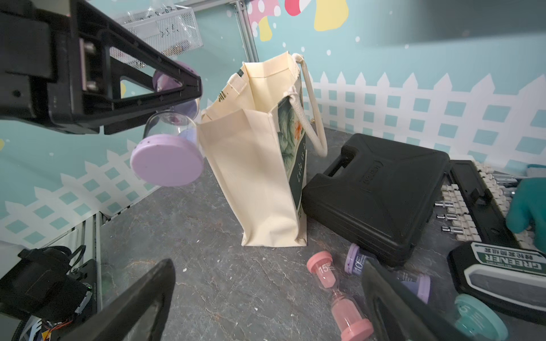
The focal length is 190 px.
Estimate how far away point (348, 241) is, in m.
0.350
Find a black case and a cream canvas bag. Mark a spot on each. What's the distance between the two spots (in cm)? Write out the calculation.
Black case: at (374, 203), depth ≈ 32.0 cm
Cream canvas bag: at (254, 127), depth ≈ 24.7 cm
Offset in the image plane ≈ 22.2 cm
Depth offset = 32.0 - 24.7 = 7.3 cm
Total distance = √(offset in the image plane² + depth offset²) = √(22.2² + 7.3²) = 23.4 cm
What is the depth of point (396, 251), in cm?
26.8
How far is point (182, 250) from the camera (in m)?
0.427
